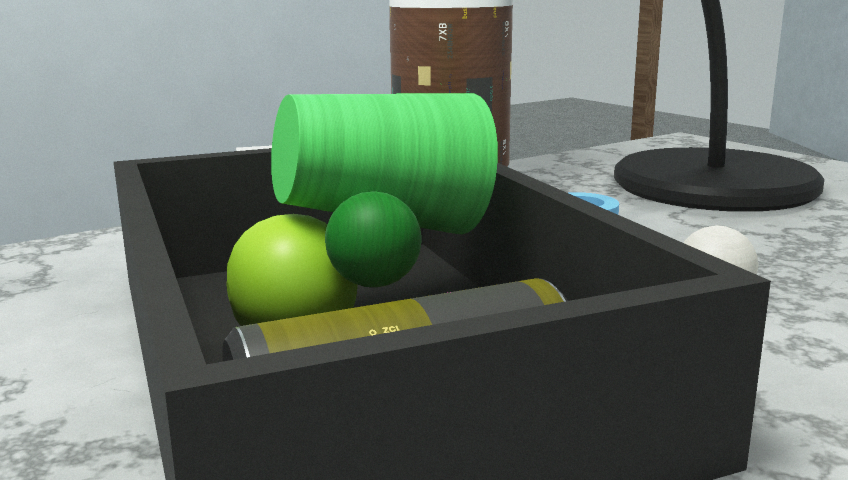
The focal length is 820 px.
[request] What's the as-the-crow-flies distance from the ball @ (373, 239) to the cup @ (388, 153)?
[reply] 46 millimeters
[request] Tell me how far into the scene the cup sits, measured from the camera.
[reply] 369 millimeters
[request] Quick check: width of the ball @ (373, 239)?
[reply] 41 millimeters
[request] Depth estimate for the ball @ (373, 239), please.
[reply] 345 millimeters
